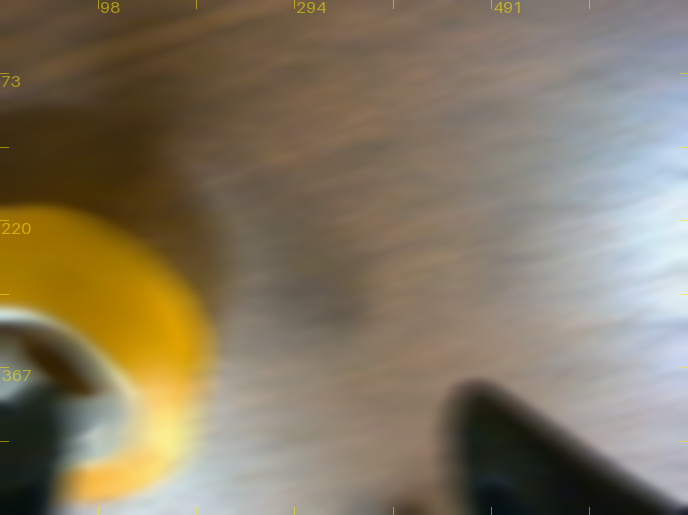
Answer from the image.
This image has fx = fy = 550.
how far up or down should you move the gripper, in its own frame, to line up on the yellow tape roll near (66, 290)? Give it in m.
Up by 0.023 m
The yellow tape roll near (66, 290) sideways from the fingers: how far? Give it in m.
Left by 0.031 m
